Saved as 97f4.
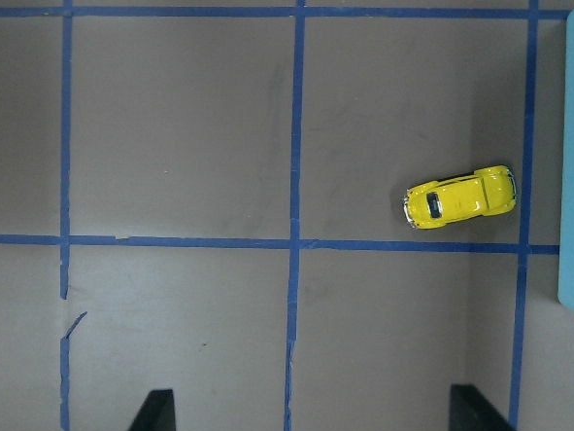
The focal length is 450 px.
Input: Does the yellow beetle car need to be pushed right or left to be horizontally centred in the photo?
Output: left
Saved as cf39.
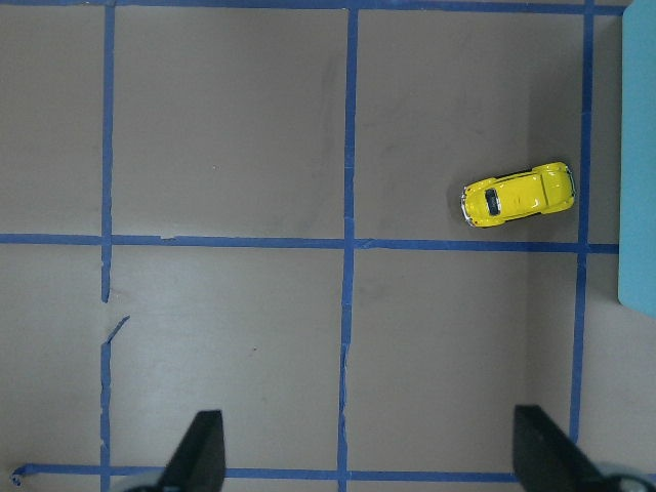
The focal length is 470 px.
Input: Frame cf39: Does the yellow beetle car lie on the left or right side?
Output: right
